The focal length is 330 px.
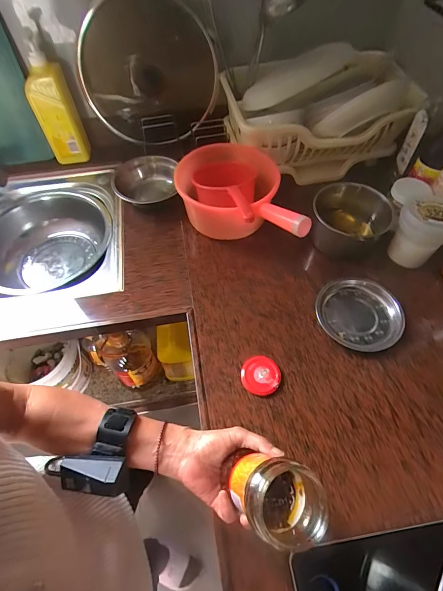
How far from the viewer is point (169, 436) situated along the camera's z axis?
0.380m

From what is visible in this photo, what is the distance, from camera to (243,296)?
2.095 ft

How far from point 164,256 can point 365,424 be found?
1.581ft

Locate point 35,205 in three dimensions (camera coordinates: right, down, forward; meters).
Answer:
(-0.476, -0.230, 0.848)

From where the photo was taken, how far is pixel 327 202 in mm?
720

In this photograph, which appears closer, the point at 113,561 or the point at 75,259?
the point at 113,561

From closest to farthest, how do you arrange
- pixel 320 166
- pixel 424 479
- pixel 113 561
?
1. pixel 113 561
2. pixel 424 479
3. pixel 320 166

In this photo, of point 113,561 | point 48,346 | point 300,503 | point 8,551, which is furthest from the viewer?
point 48,346

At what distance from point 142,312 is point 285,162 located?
1.582 feet

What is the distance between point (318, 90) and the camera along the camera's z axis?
2.338 ft

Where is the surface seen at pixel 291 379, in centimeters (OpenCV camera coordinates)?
(11.7, 14.0, 55.5)

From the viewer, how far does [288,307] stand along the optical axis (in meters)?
0.624

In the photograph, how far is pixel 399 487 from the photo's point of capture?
471mm

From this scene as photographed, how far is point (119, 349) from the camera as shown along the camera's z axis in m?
1.062

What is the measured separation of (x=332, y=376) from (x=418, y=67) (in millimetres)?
1066

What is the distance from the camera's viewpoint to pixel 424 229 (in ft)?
1.942

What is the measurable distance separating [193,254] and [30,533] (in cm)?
53.8

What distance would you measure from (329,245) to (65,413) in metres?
0.585

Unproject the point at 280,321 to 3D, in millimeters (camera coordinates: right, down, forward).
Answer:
(109, 48, 608)

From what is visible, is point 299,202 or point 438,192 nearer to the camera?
point 438,192

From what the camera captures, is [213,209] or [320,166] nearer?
[213,209]

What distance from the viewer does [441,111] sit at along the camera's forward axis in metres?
0.636

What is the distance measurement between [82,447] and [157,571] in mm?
891
